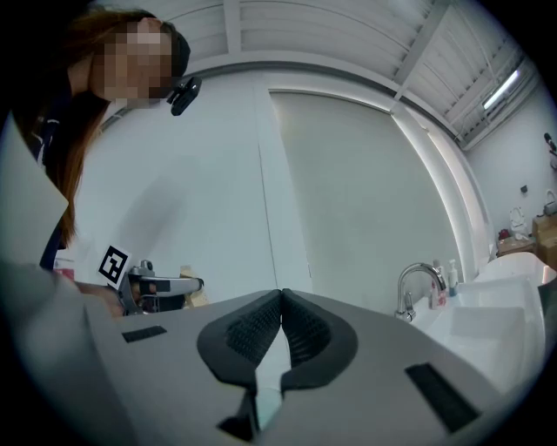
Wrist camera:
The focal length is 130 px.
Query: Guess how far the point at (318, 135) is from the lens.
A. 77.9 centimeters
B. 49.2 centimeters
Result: A
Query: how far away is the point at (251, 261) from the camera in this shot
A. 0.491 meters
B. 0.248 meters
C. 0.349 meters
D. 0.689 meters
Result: C
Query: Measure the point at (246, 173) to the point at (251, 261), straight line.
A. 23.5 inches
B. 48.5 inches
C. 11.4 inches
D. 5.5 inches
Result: C
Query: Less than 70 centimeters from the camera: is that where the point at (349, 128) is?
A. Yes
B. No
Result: B
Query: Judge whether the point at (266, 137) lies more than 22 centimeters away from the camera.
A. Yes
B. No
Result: A
